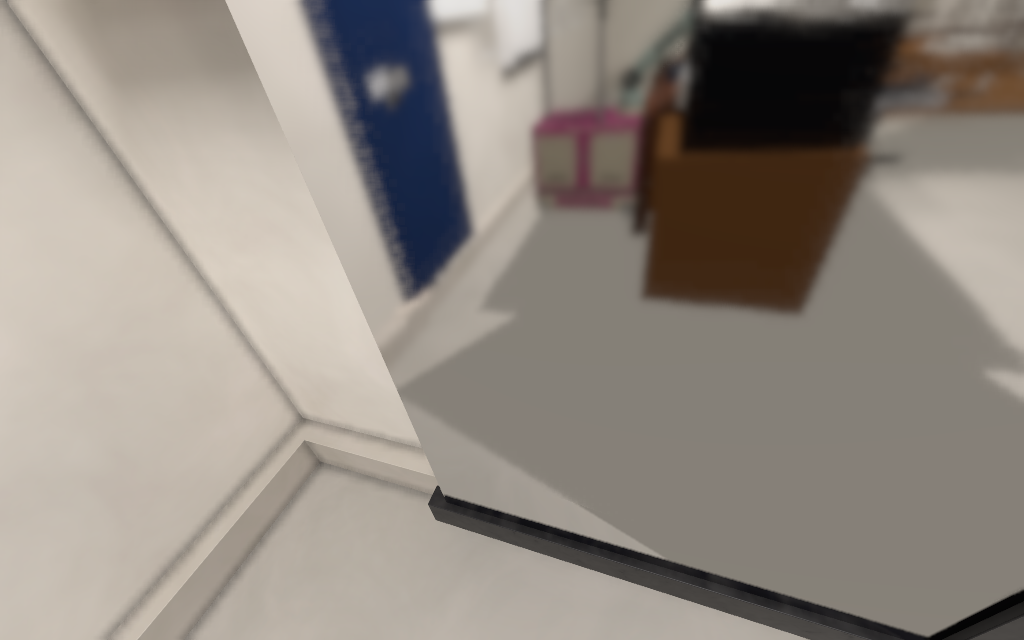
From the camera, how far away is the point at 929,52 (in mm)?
281

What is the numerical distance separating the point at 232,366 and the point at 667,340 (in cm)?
126.7

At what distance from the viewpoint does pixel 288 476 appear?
1343 mm

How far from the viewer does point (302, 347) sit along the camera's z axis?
1.147 metres

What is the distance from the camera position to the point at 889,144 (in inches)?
12.56

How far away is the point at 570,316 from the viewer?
0.540 m

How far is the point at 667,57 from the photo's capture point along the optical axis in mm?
330

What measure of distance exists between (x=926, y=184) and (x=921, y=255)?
0.071 meters

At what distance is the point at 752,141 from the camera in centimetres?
34.8

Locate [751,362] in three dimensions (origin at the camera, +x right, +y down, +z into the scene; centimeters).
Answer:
(30.3, 5.4, 49.2)

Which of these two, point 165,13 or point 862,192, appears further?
point 165,13

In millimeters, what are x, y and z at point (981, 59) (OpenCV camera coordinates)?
(332, -184, 275)

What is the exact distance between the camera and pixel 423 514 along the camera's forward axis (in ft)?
4.178

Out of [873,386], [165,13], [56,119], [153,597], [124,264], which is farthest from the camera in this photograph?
[153,597]

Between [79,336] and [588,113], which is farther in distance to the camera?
[79,336]

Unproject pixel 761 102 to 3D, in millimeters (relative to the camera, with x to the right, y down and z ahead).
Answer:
(211, -184, 329)

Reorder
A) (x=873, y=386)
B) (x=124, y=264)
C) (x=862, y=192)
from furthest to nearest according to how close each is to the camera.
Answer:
(x=124, y=264), (x=873, y=386), (x=862, y=192)

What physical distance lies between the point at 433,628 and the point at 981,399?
119.3 centimetres

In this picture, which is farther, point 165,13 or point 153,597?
point 153,597

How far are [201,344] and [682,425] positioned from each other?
1251 mm

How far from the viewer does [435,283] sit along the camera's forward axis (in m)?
0.584

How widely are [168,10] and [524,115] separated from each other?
2.198 ft

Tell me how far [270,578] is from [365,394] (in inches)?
24.23
